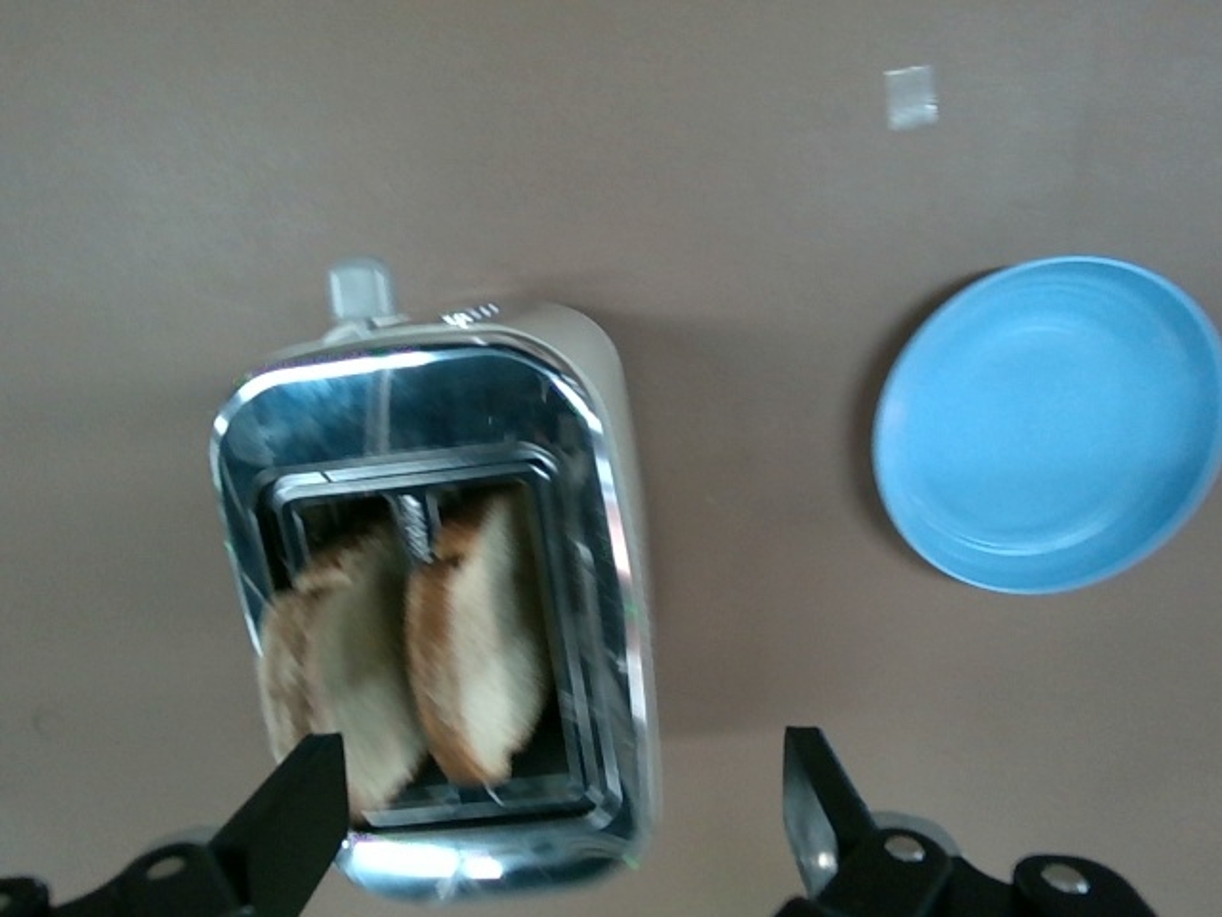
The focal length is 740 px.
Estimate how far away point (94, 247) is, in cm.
42.6
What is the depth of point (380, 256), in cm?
42.5
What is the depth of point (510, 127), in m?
0.405
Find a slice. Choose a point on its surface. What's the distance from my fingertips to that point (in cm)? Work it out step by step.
Where the fingertips would meet: pixel (570, 746), depth ≈ 16.4 cm
Slice: pixel (478, 635), depth ≈ 26.4 cm
Ahead = object depth − fingertip depth = 26.4 − 16.4 = 10.0 cm
Right of the fingertips ≈ -3.9 cm
Down from the fingertips ≈ -0.2 cm
Distance = √(ahead² + right² + down²) = √(10.0² + (-3.9)² + (-0.2)²) = 10.7 cm
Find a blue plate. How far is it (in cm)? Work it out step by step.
Position in the image: (1051, 419)
Edges: (1048, 260), (1048, 591)
Size in the image = 591 − 260 = 331 px
Real size ≈ 19.9 cm
Distance = focal length × real size ÷ size in the image = 740 × 19.9 ÷ 331 = 44.5 cm
